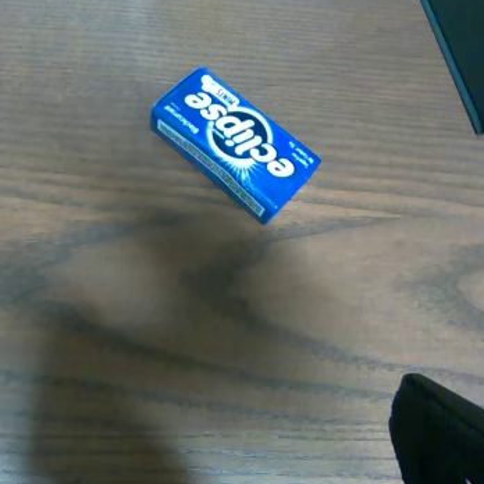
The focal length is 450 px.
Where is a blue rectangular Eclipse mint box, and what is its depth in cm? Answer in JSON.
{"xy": [226, 136], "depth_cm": 21.0}
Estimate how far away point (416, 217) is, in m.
0.227
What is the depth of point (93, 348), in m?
0.194
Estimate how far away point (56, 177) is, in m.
0.221
